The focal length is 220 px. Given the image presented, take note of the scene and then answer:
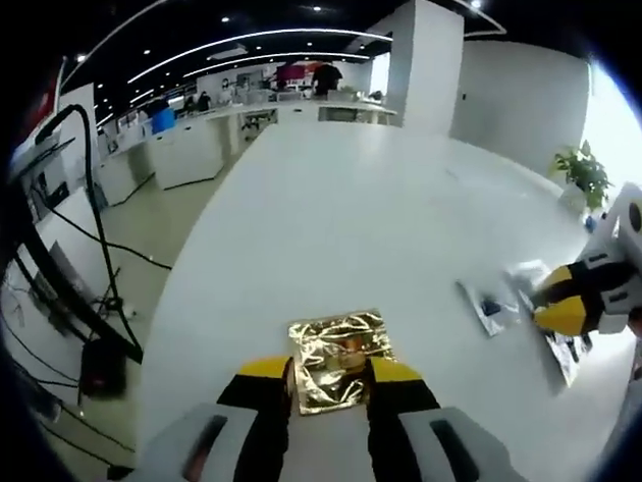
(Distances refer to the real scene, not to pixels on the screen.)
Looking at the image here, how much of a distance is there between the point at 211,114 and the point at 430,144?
2546 millimetres

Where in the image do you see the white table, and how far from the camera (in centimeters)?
(353, 209), 25.0 centimeters

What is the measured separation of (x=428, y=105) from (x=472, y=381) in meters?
2.81

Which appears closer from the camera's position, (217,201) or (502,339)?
(502,339)

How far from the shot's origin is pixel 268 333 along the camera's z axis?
133mm

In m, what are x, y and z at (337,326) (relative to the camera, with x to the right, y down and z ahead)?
(0.011, 0.055, 0.130)

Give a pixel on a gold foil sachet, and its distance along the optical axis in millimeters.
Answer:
(337, 357), 114 millimeters

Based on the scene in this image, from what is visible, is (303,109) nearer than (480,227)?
No

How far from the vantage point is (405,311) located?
0.14 m

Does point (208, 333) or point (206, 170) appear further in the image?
point (206, 170)

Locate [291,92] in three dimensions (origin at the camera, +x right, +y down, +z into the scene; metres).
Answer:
(-0.504, -2.475, 2.929)

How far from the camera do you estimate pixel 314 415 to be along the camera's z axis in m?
0.09

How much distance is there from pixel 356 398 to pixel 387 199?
0.786ft

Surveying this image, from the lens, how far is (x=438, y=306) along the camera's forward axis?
14.7 cm

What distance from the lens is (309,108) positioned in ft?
5.97

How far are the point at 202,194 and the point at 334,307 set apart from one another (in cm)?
227.0

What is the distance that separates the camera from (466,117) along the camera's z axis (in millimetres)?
2240

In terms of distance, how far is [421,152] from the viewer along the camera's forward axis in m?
0.49

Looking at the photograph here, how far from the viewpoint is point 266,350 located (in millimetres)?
123
